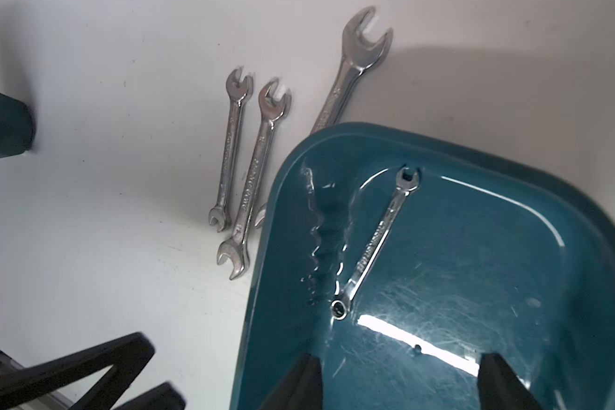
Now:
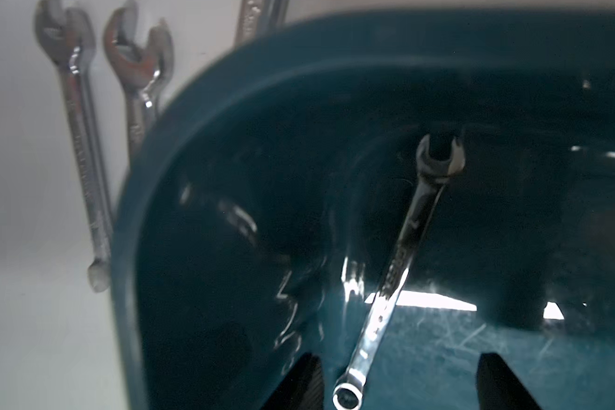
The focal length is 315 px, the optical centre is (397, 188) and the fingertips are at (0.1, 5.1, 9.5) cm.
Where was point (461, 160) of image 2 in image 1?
[416, 184]
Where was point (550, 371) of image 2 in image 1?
[450, 309]
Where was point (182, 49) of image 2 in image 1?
[296, 103]
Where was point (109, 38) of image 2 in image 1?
[262, 94]
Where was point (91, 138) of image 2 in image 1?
[236, 138]
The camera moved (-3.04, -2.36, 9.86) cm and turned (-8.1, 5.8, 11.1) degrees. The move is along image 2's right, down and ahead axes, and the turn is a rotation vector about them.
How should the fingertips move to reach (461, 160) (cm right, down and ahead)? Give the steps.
Match in image 1: (416, 184)
Lens distortion: small
Without the rotation = (416, 184) rotated by (8.1, -5.8, -11.1) degrees = (379, 139)
Disparity in x = 379 - 461 = -82 px
Pixels from centre = 379 - 397 = -18 px
Depth = (focal length × move right - pixels from centre × move ahead) / disparity = (315 × (-3.04) - (-18) × 9.86) / (-82) = (-957.6 - (-177.48)) / (-82) = -780.12 / (-82) = 9.5 cm
Right of the camera = (x - centre x) × depth / focal length = (461 - 397) × 9.5 / 315 = 1.9 cm
Down from the camera = (y - centre y) × depth / focal length = (160 - 188) × 9.5 / 315 = -0.8 cm
Offset = (right, down, depth) - fingertips = (1.9, -0.8, 9.5) - (0.1, 5.1, 9.5) = (1.8, -5.9, 0.0) cm
If I closed now, would that point be between the fingertips? no
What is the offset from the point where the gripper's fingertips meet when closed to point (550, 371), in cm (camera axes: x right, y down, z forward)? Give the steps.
Match in image 1: (450, 309)
Lens distortion: small
Without the rotation = (450, 309) rotated by (8.1, -5.8, -11.1) degrees = (433, 250)
Disparity in y = 250 - 371 = -121 px
Pixels from centre = 250 - 188 = 62 px
Depth = (focal length × move down - pixels from centre × move ahead) / disparity = (315 × (-2.36) - 62 × 9.86) / (-121) = (-743.4 - 611.32) / (-121) = -1354.72 / (-121) = 11.2 cm
Right of the camera ≈ 5.4 cm
Down from the camera ≈ 6.1 cm
Offset = (right, down, depth) - fingertips = (5.4, 6.1, 11.2) - (0.1, 5.1, 9.5) = (5.3, 1.0, 1.7) cm
If I closed now, would that point be between the fingertips? no
